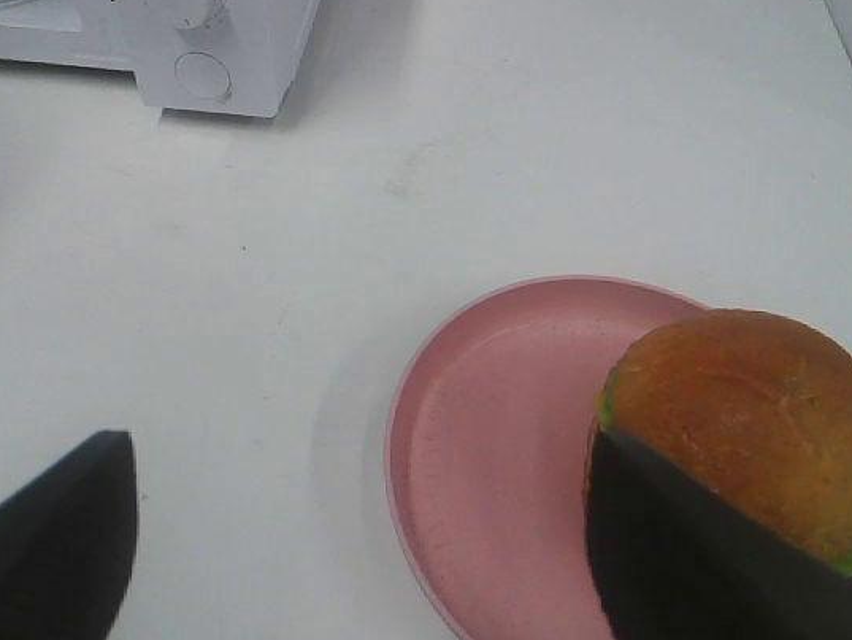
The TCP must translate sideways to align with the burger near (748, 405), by 13.1 centimetres to the right.
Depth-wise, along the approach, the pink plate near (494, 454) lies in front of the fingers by 21.7 centimetres.
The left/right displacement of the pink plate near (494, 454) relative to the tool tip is 6.6 centimetres to the right.
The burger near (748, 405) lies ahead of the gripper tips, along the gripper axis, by 13.0 centimetres.
